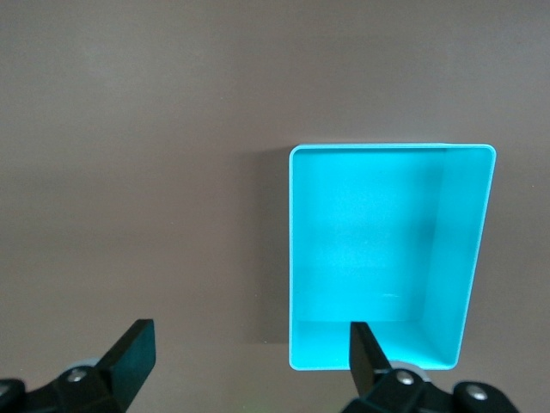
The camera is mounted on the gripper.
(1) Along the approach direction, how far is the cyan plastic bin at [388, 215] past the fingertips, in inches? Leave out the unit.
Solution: 13.9
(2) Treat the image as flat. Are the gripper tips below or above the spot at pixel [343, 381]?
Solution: above
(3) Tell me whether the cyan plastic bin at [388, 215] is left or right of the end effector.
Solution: right
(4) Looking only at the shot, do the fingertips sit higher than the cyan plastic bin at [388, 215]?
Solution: no
